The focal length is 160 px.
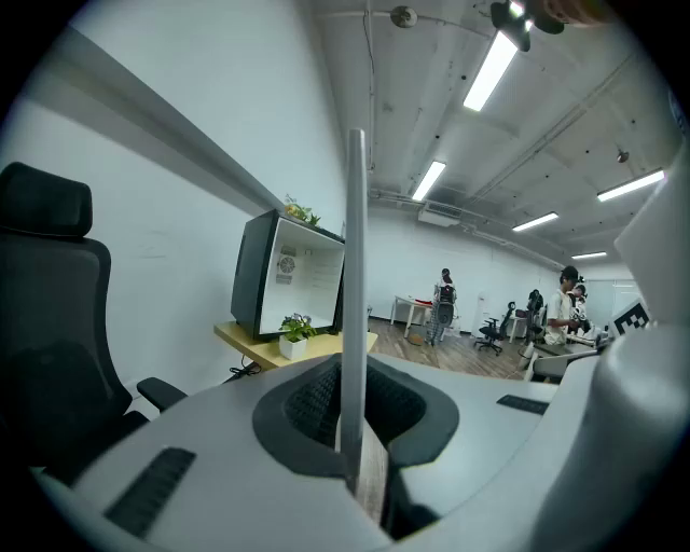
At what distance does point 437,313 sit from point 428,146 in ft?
9.141

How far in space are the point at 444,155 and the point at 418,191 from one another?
75.7 centimetres

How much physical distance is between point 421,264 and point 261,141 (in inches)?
155.32

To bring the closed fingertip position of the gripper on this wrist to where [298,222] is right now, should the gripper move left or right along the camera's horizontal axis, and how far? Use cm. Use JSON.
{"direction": "left", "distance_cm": 18.4}

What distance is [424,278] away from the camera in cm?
379.7

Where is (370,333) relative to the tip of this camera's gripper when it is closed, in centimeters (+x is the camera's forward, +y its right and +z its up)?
(76.8, 12.8, -27.8)

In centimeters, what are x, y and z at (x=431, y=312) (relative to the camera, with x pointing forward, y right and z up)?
(278.7, 159.9, -69.4)

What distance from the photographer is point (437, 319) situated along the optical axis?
8.613 ft

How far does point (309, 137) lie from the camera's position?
3.879ft

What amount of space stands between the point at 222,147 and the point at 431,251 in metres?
4.312

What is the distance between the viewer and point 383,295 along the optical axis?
3840mm

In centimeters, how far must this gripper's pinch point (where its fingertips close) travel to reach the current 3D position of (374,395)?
3.6

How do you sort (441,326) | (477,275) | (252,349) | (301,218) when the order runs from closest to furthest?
(252,349) → (301,218) → (441,326) → (477,275)

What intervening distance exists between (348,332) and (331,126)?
7.683 feet

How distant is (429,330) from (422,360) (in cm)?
84.6

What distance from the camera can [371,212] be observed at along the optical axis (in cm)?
399.5

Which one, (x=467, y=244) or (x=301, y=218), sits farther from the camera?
(x=467, y=244)

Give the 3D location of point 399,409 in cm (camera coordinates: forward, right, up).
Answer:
(6.4, 2.6, -6.6)

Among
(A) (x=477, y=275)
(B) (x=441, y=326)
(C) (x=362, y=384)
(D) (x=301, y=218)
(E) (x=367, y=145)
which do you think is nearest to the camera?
(C) (x=362, y=384)

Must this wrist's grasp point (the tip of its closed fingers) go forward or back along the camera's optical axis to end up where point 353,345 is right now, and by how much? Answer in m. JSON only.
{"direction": "back", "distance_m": 0.033}

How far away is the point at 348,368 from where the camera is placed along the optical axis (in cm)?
7.5

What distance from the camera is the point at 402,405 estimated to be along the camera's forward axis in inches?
2.49

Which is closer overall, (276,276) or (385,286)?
(276,276)

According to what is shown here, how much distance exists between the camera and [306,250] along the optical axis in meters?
0.856

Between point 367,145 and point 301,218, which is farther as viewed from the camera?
point 367,145

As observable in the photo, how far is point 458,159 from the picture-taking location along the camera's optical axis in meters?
2.031

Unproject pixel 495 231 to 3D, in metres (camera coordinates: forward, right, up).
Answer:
(3.402, 4.046, 1.192)
